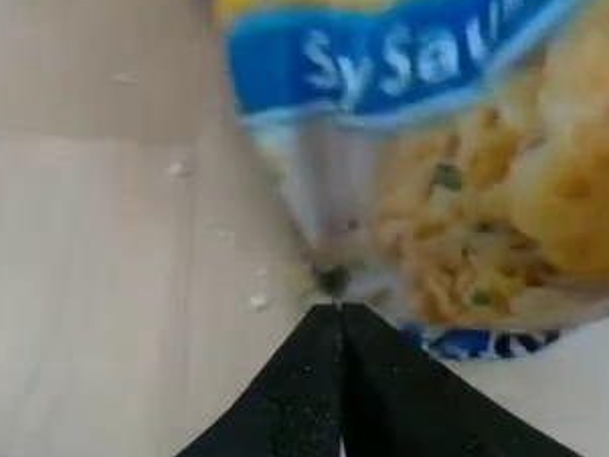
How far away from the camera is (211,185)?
0.475ft

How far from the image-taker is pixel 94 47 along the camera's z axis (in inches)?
5.98

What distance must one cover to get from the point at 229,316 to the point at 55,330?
0.04 meters

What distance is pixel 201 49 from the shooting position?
0.16 metres

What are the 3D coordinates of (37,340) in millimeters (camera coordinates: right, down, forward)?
(-53, 22, 128)

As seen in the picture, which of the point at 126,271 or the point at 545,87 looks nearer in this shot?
the point at 545,87

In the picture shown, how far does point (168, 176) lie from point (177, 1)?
4.8 centimetres

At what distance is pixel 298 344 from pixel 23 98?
0.315ft

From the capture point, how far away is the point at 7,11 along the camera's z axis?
15.2 centimetres

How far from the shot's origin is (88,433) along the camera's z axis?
0.12 meters

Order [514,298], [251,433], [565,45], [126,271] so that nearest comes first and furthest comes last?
[251,433], [565,45], [514,298], [126,271]

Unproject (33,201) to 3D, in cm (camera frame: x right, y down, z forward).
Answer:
(-5.8, -0.6, 13.8)

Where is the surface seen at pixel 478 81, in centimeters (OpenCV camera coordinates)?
(2.5, -2.1, 9.5)

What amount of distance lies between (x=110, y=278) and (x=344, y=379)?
0.225 feet

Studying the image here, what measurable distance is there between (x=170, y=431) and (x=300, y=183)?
5.4 cm

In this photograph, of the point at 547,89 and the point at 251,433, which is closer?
the point at 251,433

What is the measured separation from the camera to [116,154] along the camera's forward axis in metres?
0.14

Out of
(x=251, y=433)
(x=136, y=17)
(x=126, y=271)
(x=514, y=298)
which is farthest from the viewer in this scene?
(x=136, y=17)

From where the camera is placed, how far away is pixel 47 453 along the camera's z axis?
122mm

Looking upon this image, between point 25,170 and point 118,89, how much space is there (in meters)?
0.03

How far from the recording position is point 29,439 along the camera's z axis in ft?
0.40

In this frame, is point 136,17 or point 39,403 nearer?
point 39,403

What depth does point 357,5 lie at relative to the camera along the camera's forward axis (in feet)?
0.34
